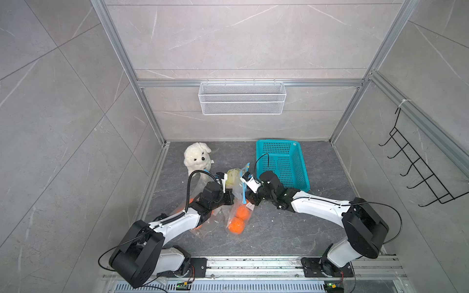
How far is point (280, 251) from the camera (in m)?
0.795
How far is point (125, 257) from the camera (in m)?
0.428
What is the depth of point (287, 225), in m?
0.868
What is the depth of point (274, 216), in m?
0.895
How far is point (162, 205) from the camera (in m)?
0.939
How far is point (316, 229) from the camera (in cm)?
85.6
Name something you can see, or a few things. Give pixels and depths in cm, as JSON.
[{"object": "orange one right bag", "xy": [241, 213], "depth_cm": 83.9}, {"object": "aluminium rail", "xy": [218, 267], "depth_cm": 76.2}]
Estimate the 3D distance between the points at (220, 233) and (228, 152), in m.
0.512
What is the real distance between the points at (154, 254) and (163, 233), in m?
0.051
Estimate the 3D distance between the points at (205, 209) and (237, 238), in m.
0.290
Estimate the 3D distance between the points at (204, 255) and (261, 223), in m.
0.295
